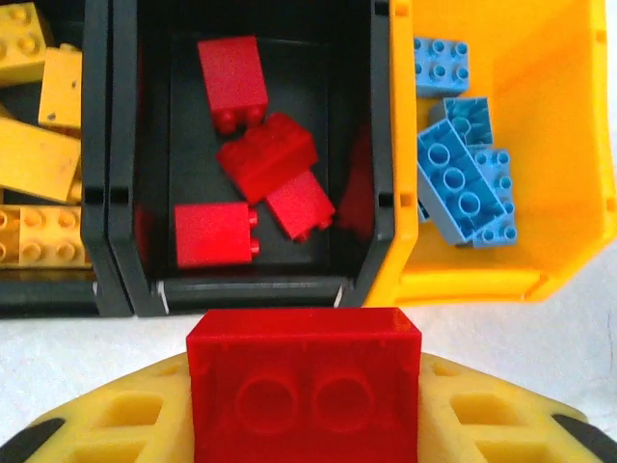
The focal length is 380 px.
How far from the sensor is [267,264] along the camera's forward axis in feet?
0.743

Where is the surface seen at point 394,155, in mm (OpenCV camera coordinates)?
(41, -35, 170)

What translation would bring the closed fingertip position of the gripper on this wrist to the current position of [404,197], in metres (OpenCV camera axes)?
(0.045, -0.051, 0.079)

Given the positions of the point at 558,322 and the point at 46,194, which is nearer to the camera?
the point at 46,194

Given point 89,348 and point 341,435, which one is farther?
point 89,348

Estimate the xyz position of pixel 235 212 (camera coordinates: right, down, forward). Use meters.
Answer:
(-0.035, -0.011, 0.200)

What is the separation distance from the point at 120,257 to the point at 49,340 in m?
0.105

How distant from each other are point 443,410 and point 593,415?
11.72 inches

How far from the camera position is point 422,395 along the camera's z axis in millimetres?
70

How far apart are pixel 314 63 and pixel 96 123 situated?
0.146m

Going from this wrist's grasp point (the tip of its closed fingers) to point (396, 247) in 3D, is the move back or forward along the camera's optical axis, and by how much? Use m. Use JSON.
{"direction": "forward", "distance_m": 0.081}

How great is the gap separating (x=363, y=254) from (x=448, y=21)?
0.151 meters

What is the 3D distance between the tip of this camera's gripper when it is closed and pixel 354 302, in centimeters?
11.7

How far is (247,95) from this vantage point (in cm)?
20.5

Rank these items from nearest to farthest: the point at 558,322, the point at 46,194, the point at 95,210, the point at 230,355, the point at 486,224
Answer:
the point at 230,355, the point at 95,210, the point at 46,194, the point at 486,224, the point at 558,322

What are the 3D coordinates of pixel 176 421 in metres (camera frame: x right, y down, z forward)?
(-0.021, 0.031, 0.062)

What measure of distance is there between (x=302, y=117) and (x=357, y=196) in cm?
7.8

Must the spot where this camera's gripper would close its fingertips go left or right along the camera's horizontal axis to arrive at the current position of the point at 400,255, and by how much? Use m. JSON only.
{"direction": "right", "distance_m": 0.045}

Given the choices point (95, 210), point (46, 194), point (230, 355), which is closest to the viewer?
point (230, 355)

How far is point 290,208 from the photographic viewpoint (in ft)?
0.723

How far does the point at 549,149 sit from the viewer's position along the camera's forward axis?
0.221m

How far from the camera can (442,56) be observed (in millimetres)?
239

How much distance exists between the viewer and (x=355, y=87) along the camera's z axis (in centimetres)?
19.3

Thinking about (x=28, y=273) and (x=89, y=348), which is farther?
(x=89, y=348)

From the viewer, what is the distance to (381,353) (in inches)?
2.78

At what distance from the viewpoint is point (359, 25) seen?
0.616 feet

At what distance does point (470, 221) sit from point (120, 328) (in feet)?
0.692
